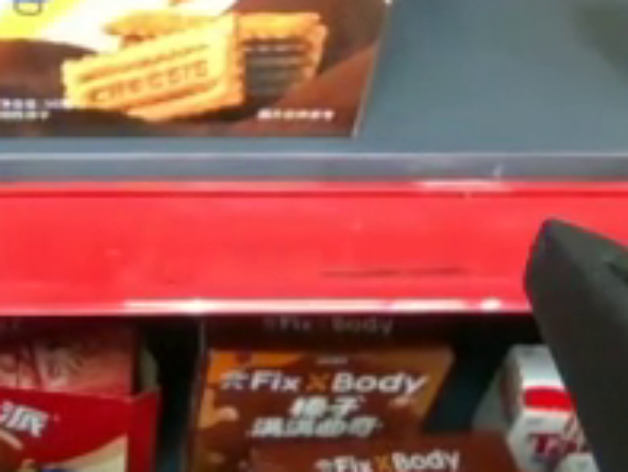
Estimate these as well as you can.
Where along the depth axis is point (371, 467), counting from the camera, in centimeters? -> about 48.5 cm
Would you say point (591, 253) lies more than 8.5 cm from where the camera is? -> yes
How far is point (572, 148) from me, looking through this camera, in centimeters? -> about 31.4 cm
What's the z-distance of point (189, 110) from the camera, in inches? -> about 11.0 in
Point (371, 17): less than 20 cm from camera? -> no
